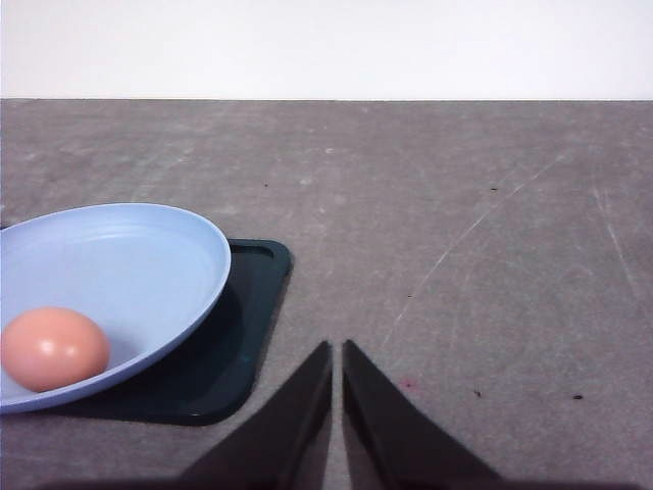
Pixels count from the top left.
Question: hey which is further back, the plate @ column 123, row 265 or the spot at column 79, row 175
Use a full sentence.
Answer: Between the plate @ column 123, row 265 and the spot at column 79, row 175, the object deeper in the scene is the spot at column 79, row 175.

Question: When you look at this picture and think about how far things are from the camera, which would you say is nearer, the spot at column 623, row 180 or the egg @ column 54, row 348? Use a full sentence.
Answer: Looking at the spot at column 623, row 180 and the egg @ column 54, row 348, the camera sits closer to the egg @ column 54, row 348.

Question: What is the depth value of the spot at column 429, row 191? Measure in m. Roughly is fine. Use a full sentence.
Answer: Along the camera's viewing axis, the spot at column 429, row 191 is 0.45 metres out.

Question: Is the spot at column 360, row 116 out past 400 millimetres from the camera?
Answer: Yes.

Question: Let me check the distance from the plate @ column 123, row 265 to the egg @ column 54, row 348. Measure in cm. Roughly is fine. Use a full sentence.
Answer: The distance from the plate @ column 123, row 265 to the egg @ column 54, row 348 is 12 centimetres.

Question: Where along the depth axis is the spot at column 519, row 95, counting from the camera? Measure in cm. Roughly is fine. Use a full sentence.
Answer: The spot at column 519, row 95 has a depth from the camera of 67 centimetres.

